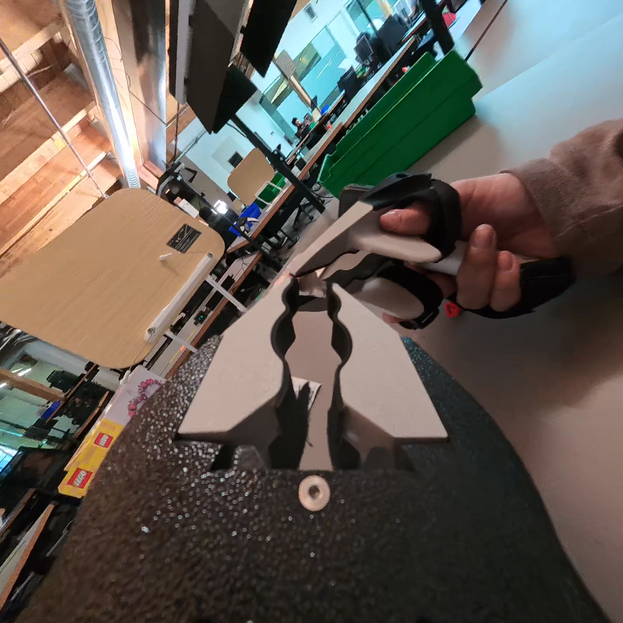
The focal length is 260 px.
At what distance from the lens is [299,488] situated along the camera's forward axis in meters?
0.051

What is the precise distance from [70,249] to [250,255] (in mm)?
1522

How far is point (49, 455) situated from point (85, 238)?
14.057 feet

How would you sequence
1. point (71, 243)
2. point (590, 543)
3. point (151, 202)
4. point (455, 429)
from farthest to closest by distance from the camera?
point (151, 202)
point (71, 243)
point (590, 543)
point (455, 429)

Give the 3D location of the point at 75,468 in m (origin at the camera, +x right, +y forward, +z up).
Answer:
(-0.316, 0.350, -0.210)

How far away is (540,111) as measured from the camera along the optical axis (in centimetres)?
32.2

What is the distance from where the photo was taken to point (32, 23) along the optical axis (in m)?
2.301

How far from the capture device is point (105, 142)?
4.498 m

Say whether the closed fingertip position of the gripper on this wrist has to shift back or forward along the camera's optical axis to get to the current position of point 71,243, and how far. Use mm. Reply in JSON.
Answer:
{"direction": "forward", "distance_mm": 308}

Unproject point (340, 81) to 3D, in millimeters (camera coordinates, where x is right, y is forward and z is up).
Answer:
(508, 4573, 4016)

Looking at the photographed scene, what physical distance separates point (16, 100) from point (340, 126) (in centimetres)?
395.0

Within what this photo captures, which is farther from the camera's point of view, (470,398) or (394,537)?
(470,398)

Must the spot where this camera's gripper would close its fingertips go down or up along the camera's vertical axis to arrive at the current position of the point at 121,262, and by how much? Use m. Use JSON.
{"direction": "up", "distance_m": 0.076}

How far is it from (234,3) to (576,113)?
45.2 centimetres

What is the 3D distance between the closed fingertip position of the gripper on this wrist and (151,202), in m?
0.566

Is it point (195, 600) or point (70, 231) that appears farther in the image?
point (70, 231)

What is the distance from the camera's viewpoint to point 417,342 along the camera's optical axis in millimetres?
245

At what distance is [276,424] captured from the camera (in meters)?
0.071

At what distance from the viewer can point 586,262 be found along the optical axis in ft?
0.498

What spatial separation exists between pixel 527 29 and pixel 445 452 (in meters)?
0.879

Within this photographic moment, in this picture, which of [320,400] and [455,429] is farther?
[320,400]

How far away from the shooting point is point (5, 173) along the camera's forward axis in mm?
3118

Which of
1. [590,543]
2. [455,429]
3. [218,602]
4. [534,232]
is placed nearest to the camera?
[218,602]

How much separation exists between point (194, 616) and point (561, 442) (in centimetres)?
18.3

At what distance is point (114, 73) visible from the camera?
119.54 inches

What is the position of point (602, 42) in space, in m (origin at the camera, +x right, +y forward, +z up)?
(0.351, 0.316, 0.324)

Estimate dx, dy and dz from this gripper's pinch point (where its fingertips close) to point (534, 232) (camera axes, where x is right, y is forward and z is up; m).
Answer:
(0.137, 0.008, 0.033)
